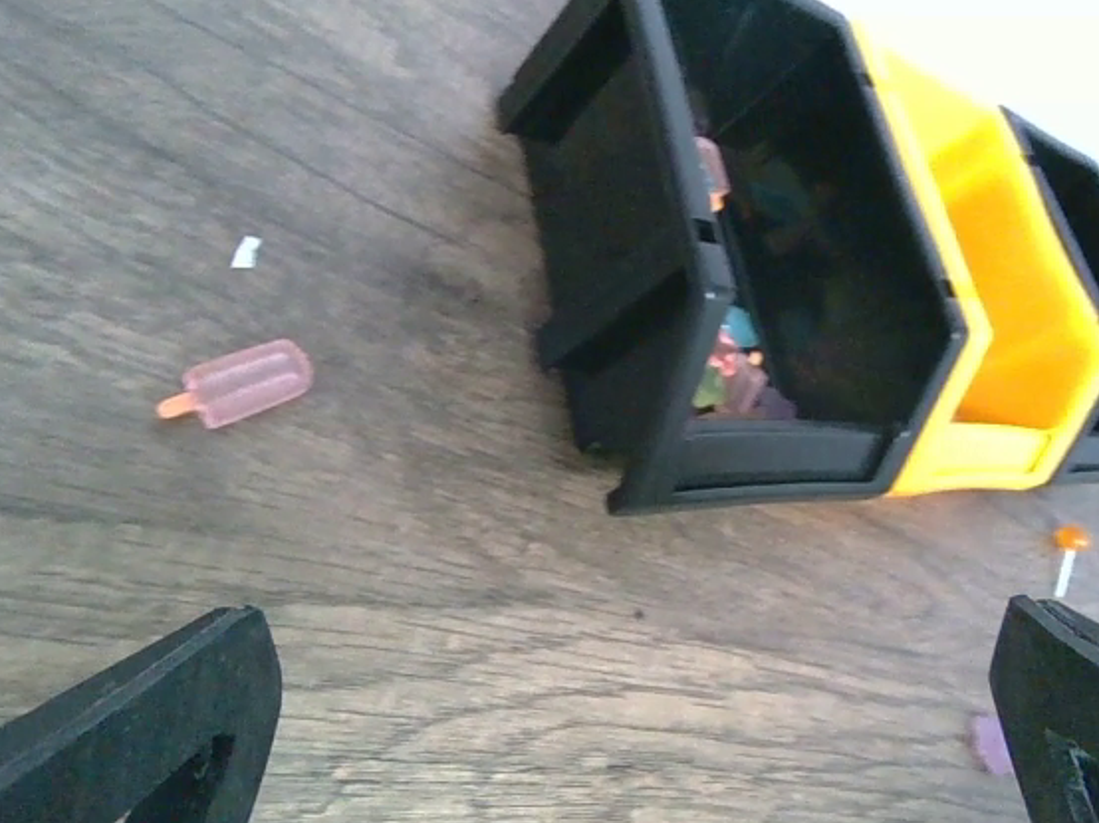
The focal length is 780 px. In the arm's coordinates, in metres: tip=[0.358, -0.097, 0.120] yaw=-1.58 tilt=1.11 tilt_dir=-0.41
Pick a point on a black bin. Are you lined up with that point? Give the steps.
Black bin: at (611, 88)
Where the gripper would land if lowered vertically: (335, 728)
Offset right in the picture ≈ 0.032 m
Offset up in the picture ≈ 0.175 m
Picture right, in the arm's axes = (cos(yaw), sin(yaw)) = (cos(-1.58), sin(-1.58)) = (-0.009, -1.000)
Picture up, in the arm's axes = (-sin(yaw), cos(yaw)) = (1.000, -0.009)
Move = offset right × picture right + offset up × picture up = 0.032 × (-0.009, -1.000) + 0.175 × (1.000, -0.009) = (0.175, -0.034) m
Goal = tip + move = (0.358, -0.097) + (0.175, -0.034) = (0.533, -0.131) m
Length of the move = √(0.175² + (-0.034)²) = 0.178 m
Lined up (within 0.02 m)? 0.178 ≥ 0.02, so no
